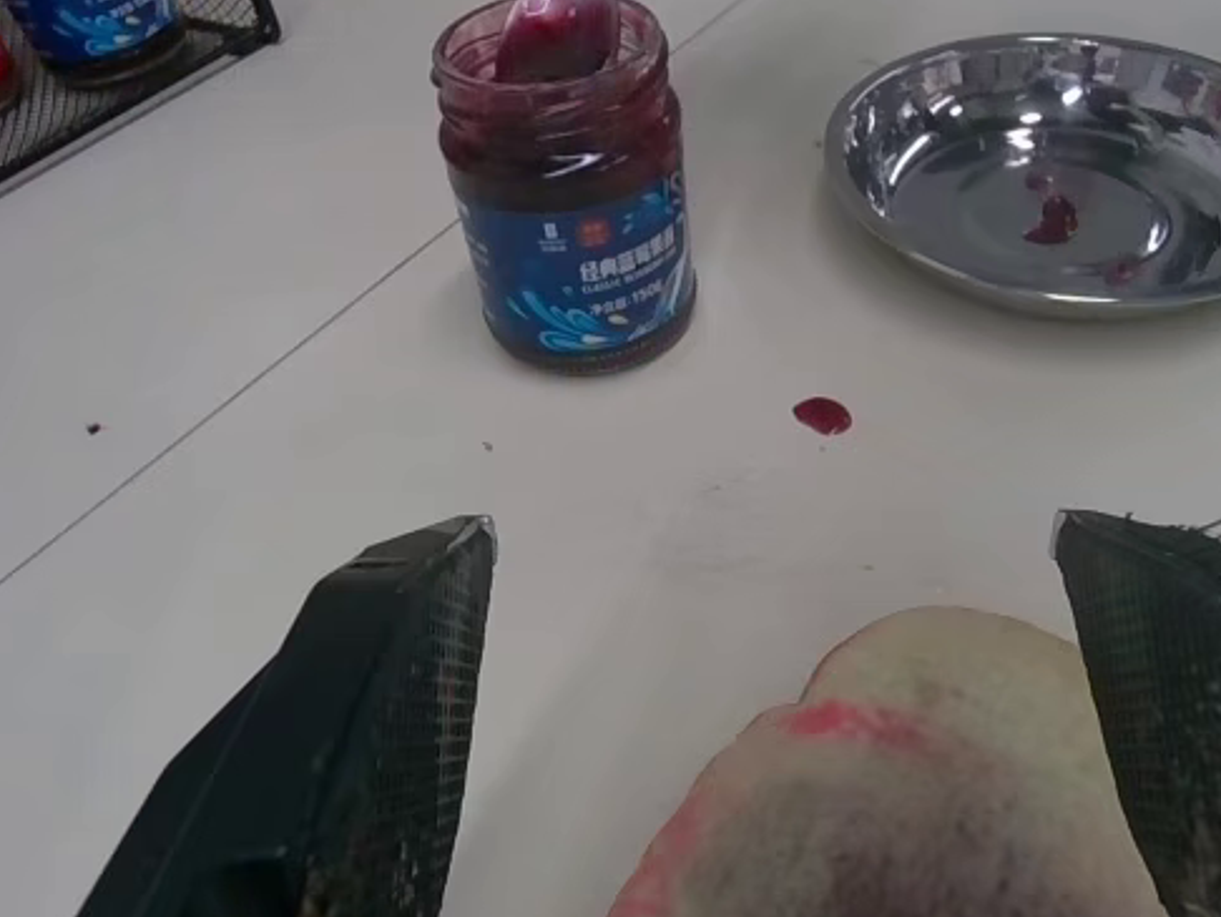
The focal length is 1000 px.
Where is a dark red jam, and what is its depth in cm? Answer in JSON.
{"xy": [564, 189], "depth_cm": 22.3}
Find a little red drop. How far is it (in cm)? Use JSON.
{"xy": [822, 413], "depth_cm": 25.2}
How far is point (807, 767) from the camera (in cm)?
17.2
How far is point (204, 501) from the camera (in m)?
0.249
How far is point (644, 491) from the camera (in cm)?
23.9
